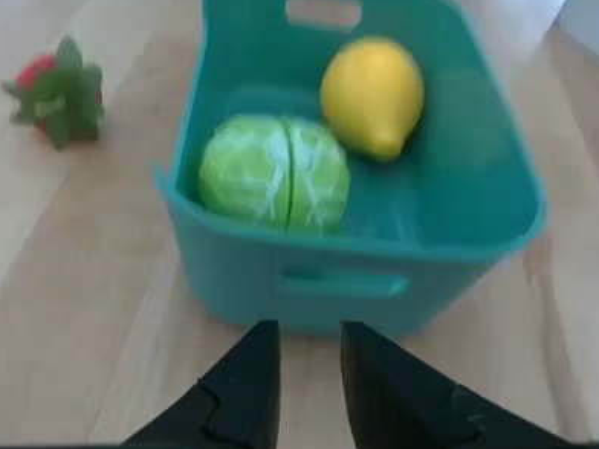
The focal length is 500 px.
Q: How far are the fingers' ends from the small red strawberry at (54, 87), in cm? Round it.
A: 15 centimetres
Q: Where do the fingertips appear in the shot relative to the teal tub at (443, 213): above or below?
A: Below
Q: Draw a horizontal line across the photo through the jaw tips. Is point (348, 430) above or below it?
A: Below
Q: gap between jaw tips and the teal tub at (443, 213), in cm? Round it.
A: 10 centimetres
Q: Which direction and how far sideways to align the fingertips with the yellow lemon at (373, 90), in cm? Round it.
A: Right 3 centimetres
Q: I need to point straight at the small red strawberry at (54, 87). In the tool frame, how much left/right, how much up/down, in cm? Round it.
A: Left 9 centimetres and up 5 centimetres
